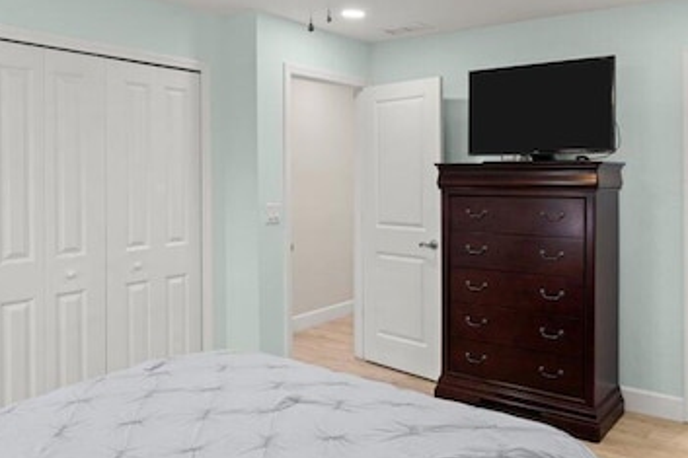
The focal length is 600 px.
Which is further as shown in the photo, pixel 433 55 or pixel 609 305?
pixel 433 55

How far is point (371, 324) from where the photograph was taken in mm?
4766

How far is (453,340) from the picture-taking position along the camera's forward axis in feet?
12.7

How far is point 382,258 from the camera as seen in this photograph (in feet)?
15.1

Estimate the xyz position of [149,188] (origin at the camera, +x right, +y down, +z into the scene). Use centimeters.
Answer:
(-114, -26, 378)

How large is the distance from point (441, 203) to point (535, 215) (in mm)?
729

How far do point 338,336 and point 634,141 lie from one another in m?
3.20

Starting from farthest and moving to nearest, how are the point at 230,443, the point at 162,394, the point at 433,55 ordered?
the point at 433,55 > the point at 162,394 > the point at 230,443

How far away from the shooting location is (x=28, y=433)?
1.83 metres

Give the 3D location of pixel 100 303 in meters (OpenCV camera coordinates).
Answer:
(-1.32, 0.39, 3.63)

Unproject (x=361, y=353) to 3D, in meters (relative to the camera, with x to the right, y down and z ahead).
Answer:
(0.16, 0.95, 4.86)

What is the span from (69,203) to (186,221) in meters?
0.72

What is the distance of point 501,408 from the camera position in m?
3.62

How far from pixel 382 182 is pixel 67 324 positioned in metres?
2.19

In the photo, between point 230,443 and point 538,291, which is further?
point 538,291

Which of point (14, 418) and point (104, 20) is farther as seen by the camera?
point (104, 20)

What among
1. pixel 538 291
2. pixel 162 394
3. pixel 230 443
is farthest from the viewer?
pixel 538 291

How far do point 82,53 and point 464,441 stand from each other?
2.90m

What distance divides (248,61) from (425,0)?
1201 millimetres

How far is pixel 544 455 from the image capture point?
1.60 meters

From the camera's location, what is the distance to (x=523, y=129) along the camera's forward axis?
11.9 feet

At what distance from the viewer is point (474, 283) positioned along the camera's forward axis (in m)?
3.71

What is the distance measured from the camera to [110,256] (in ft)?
12.0
